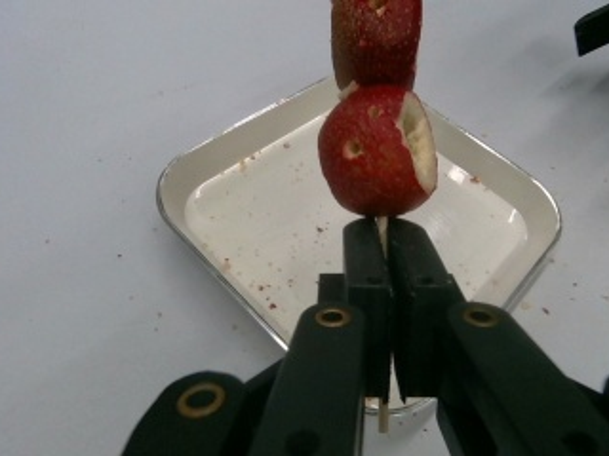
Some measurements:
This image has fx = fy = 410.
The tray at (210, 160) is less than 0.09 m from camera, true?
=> no
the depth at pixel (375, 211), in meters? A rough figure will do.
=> Roughly 0.09 m.
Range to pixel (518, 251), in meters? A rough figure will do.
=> 0.19 m or so.
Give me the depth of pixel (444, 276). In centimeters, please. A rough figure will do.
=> Roughly 8 cm from the viewpoint.
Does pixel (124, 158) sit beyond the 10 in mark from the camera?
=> no
